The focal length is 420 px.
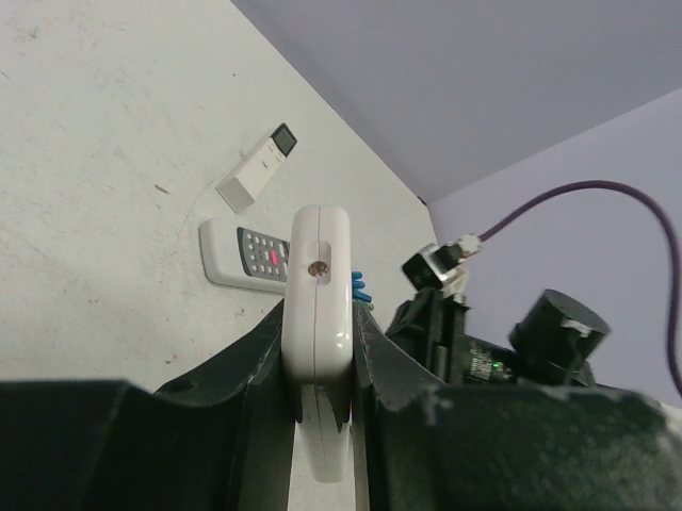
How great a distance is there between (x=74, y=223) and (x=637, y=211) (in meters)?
0.906

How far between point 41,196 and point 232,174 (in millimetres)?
162

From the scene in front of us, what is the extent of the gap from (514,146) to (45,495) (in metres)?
0.996

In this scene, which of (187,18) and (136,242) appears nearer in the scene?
(136,242)

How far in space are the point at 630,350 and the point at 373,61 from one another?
0.663 m

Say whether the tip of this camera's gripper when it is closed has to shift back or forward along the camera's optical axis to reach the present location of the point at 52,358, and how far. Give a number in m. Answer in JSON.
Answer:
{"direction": "forward", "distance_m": 0.060}

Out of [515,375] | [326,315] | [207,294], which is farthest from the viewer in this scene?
[515,375]

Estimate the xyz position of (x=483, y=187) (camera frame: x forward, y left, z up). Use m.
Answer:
(0.992, -0.343, 0.172)

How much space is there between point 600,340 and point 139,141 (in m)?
0.385

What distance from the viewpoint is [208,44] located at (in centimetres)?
45.2

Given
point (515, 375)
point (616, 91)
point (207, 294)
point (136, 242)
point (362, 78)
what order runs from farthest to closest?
1. point (616, 91)
2. point (362, 78)
3. point (515, 375)
4. point (207, 294)
5. point (136, 242)

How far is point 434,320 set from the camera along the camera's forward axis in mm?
334

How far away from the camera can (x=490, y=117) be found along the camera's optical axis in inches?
32.21

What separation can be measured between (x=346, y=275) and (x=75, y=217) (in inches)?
8.58

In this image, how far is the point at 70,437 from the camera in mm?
31

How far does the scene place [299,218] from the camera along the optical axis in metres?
0.111

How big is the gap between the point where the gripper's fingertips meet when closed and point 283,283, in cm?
22.7

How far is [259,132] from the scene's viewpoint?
472mm

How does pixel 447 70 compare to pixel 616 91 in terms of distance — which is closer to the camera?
pixel 447 70

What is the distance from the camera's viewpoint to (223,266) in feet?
1.045

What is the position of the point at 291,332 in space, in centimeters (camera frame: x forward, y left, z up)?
(9.3, 1.1, -1.6)

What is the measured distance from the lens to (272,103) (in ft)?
1.731

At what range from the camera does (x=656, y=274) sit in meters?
0.738

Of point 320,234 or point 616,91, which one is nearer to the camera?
point 320,234

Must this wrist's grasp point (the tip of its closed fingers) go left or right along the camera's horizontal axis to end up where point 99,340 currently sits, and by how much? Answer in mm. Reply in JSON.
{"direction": "left", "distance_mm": 129}

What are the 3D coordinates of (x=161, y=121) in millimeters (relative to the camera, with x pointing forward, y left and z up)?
(343, 146, 114)

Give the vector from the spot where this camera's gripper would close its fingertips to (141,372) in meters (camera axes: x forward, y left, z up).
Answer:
(0.098, 0.112, -0.049)
